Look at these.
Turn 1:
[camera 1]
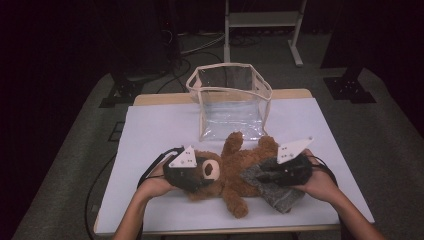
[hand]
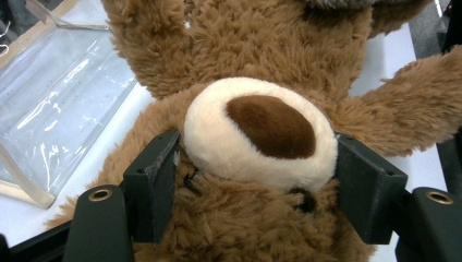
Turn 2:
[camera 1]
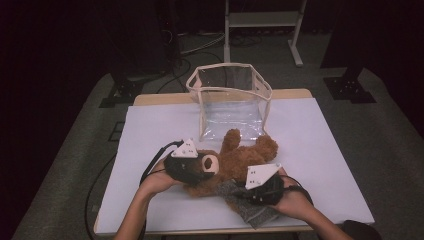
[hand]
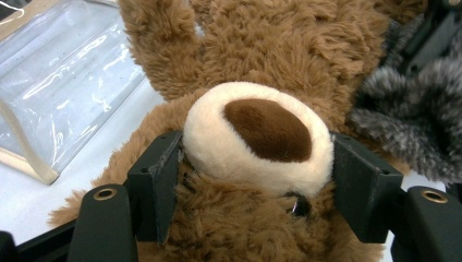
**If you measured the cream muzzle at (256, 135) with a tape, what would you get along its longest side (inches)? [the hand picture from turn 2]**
2.3 inches

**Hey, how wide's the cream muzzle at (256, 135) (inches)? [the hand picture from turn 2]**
1.6 inches

